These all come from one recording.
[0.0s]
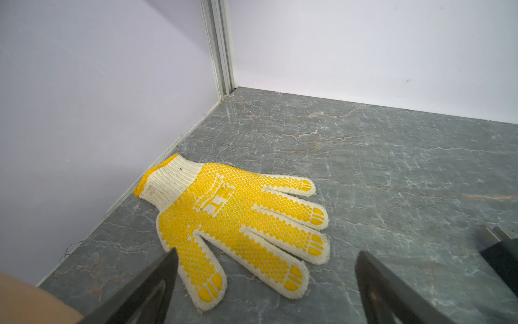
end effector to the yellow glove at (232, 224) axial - 89 mm
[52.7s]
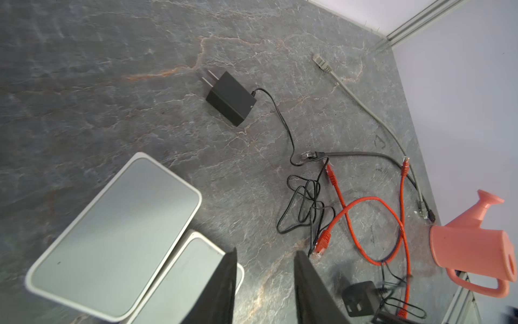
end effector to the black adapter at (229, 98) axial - 155 mm
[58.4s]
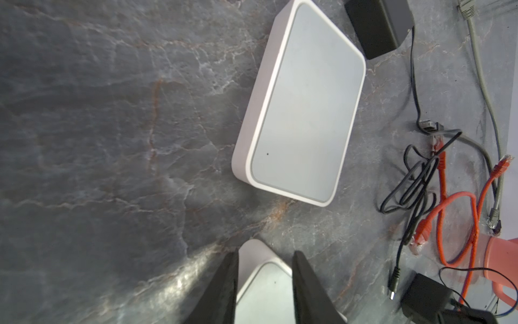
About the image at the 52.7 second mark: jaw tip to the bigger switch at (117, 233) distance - 120 mm
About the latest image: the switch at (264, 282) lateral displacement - Right 2 mm
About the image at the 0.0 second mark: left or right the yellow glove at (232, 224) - Left
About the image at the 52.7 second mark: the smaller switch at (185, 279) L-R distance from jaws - Left 65 mm
